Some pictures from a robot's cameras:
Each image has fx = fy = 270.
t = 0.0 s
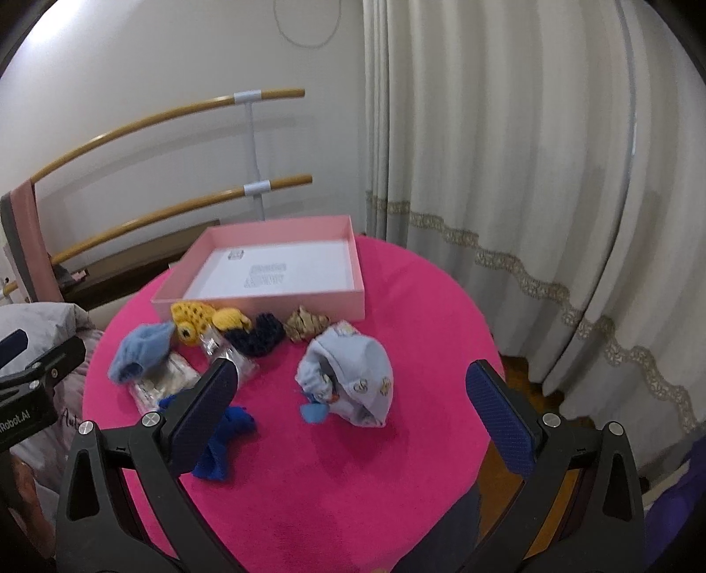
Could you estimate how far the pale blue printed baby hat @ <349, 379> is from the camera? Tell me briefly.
Close to 7.1 inches.
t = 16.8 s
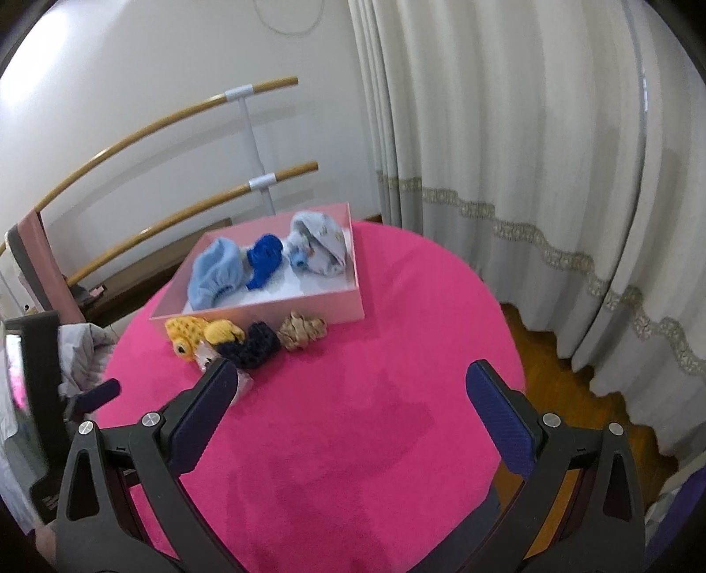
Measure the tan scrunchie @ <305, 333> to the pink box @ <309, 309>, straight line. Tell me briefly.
Close to 1.1 inches.
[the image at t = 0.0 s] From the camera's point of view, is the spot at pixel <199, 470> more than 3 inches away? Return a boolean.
True
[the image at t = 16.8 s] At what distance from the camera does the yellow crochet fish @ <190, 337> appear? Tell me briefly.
It's roughly 10.4 inches from the lens.
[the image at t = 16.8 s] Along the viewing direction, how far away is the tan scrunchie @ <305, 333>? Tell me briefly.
Roughly 10.6 inches.
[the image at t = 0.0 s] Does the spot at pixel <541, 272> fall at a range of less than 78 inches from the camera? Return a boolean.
True
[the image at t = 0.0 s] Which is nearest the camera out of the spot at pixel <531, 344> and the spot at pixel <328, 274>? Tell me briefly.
The spot at pixel <328, 274> is closer to the camera.
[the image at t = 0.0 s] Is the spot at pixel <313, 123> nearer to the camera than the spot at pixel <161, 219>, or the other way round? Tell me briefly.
The spot at pixel <161, 219>, by the look of it.
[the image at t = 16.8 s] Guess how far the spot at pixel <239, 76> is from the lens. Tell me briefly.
About 42.2 inches.
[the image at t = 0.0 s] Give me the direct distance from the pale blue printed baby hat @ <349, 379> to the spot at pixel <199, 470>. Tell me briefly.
It comes to 6.2 inches.
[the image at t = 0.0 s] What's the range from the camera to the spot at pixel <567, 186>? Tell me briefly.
Maybe 23.8 inches.
